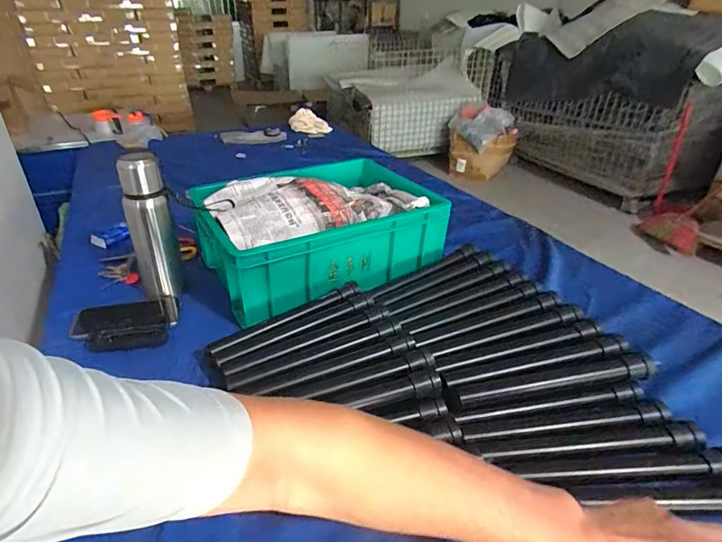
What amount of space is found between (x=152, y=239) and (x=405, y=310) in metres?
0.41

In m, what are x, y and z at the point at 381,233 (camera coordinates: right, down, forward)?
(0.031, -0.062, 0.717)

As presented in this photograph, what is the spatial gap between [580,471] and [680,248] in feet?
7.41

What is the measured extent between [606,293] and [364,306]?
0.45 m

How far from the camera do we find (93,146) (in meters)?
1.53

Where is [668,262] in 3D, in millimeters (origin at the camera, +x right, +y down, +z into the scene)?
(1518, -41, 2303)

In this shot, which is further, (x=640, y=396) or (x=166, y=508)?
(x=640, y=396)

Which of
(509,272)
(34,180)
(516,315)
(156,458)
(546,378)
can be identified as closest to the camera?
(156,458)

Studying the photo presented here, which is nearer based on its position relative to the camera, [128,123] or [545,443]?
[545,443]

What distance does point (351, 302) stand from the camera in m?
0.66

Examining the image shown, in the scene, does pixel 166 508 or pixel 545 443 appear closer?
pixel 166 508

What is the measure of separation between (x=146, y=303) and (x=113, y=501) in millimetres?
535

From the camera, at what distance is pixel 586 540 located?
0.34m

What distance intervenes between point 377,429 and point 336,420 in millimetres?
32

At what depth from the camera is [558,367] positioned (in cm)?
56.5

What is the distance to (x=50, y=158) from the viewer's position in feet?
4.86

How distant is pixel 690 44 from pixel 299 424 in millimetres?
2842

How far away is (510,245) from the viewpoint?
3.037 feet

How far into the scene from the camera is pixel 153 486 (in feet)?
0.74

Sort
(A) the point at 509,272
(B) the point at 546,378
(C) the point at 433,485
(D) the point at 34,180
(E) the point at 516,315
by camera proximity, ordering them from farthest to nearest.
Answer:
(D) the point at 34,180, (A) the point at 509,272, (E) the point at 516,315, (B) the point at 546,378, (C) the point at 433,485

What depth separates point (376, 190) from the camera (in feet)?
2.89

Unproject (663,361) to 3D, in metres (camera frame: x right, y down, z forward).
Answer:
(0.421, 0.127, 0.650)

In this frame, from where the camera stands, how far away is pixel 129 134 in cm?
154.5
